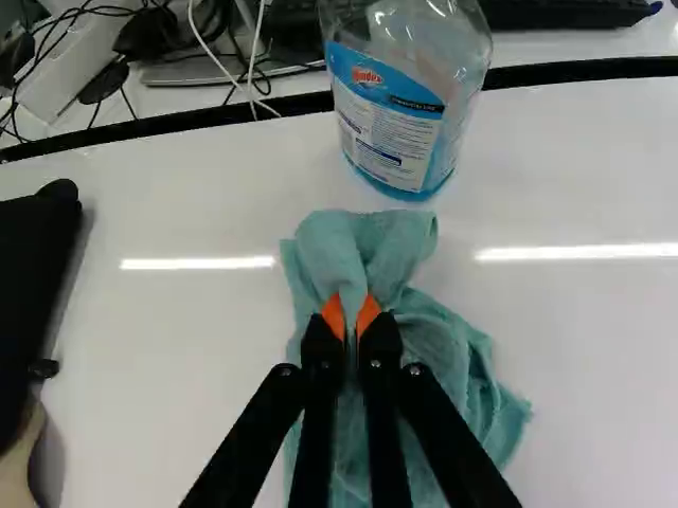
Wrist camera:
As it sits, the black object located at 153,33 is 0.048 m tall.
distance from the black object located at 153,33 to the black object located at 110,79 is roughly 0.108 m
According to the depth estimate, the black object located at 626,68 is 0.263 m from the camera.
